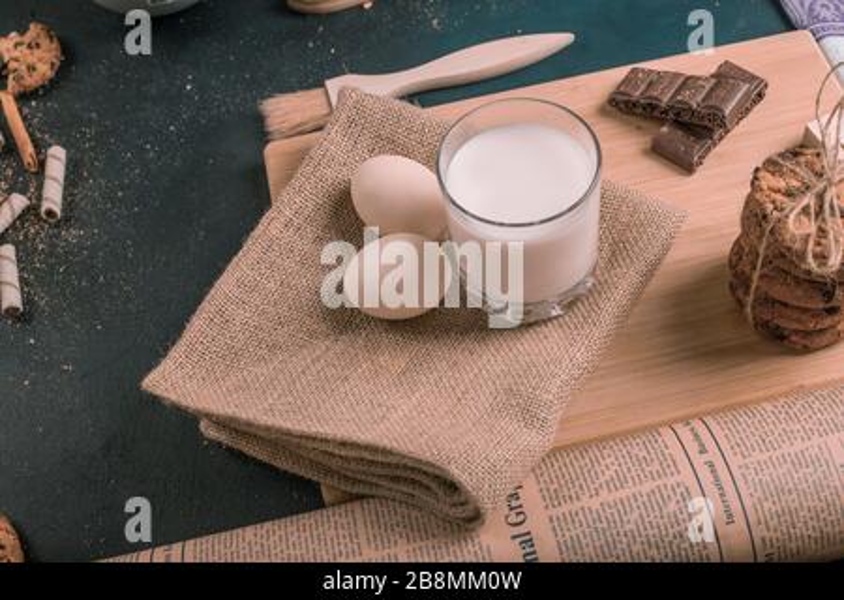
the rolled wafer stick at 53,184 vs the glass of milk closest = the glass of milk
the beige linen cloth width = 0.20 m
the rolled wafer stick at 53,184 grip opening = 0.01 m
